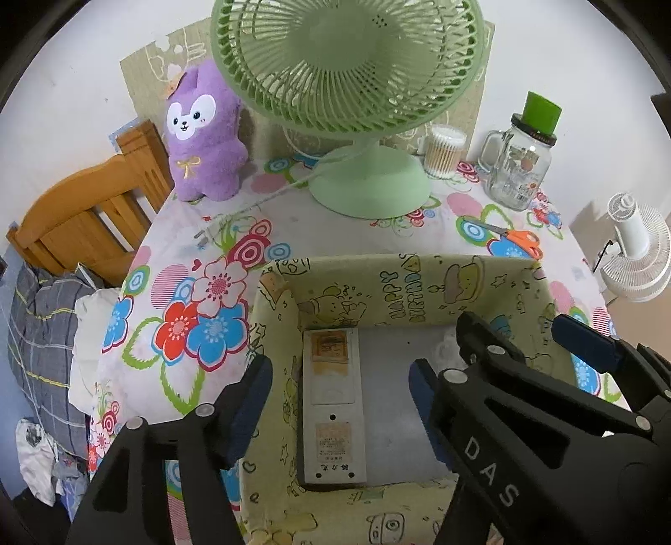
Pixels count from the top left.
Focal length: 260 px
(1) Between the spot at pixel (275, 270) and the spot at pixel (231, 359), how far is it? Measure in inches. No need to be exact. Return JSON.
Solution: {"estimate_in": 5}
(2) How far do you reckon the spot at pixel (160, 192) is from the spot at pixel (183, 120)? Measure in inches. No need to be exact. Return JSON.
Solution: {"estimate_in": 8}
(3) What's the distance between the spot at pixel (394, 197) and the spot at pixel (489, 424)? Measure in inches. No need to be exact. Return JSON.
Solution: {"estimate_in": 12}
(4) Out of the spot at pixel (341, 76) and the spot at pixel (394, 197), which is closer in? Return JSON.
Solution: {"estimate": "spot at pixel (341, 76)"}
